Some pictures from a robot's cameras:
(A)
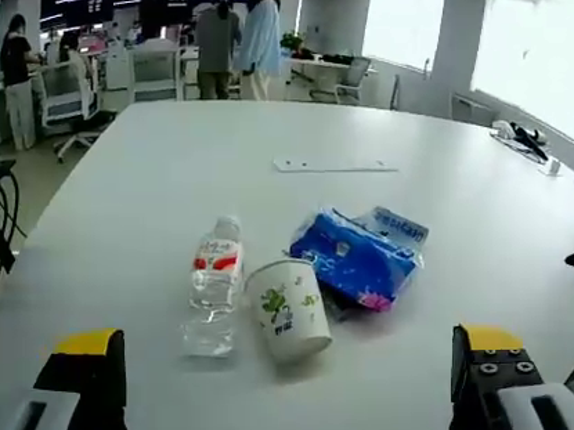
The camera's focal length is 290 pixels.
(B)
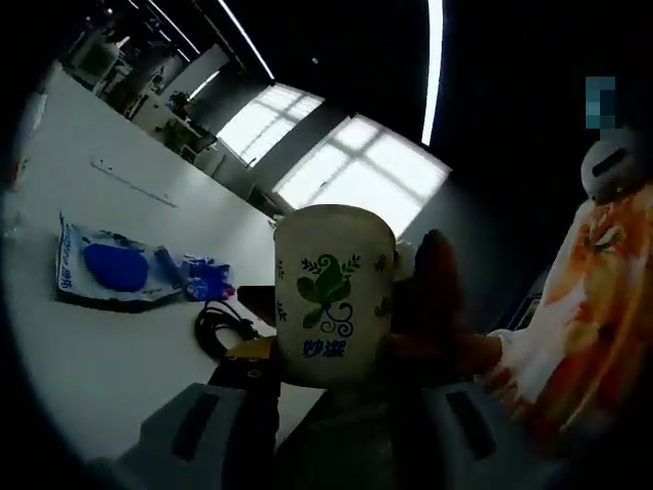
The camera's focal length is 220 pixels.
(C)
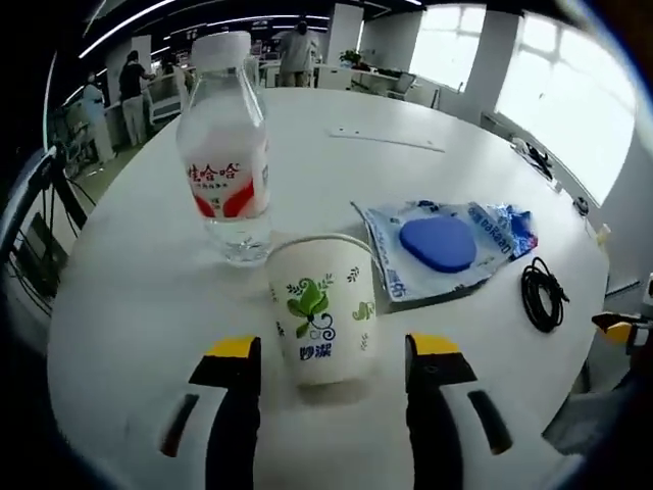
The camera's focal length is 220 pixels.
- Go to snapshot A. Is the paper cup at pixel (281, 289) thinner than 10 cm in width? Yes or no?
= Yes
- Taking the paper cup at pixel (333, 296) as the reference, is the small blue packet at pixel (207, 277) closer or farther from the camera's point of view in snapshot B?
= farther
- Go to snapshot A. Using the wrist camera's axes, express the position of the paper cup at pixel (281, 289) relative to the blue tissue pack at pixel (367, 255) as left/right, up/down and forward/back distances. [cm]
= left: 9.5, down: 1.8, back: 6.6
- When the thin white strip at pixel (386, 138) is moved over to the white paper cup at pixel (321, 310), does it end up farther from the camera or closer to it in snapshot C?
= closer
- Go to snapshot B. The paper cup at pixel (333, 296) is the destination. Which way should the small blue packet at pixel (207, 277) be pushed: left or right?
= right
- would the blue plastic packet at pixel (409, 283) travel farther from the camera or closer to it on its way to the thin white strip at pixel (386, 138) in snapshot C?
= farther
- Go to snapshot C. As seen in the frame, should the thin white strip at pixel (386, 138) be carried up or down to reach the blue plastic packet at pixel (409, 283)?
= down
